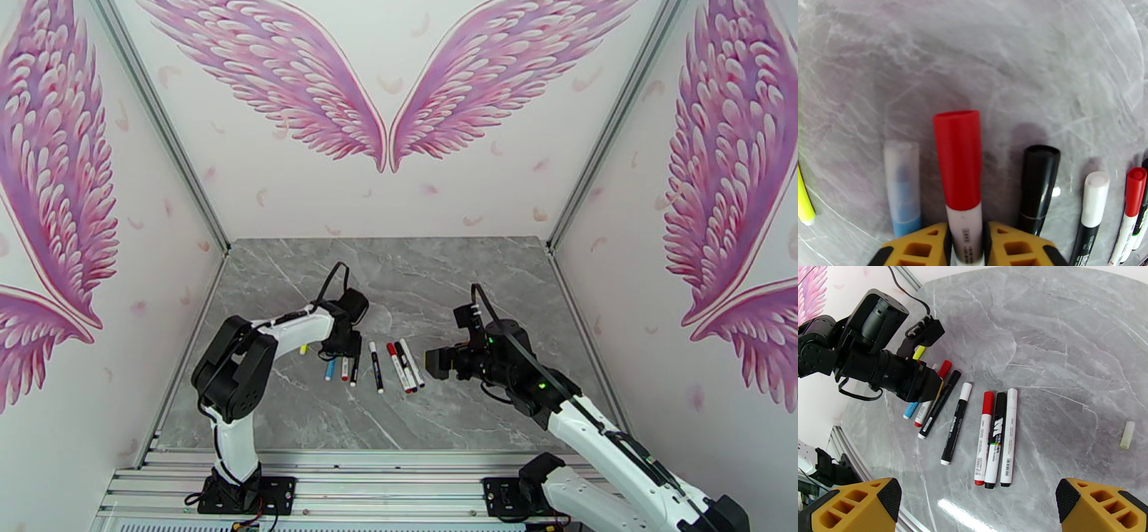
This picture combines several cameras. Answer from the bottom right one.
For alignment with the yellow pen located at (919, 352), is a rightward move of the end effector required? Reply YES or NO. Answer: NO
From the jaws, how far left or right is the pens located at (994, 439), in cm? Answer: For the pens located at (994, 439): 2.1 centimetres right.
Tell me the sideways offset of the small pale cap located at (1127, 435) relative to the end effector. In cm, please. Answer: 20.4 centimetres right or so.
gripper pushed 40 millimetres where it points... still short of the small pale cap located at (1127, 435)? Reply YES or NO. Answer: YES
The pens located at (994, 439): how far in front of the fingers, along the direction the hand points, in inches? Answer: Approx. 5.8 inches.
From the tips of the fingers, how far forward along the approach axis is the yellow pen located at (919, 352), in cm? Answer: Still 38.5 centimetres.
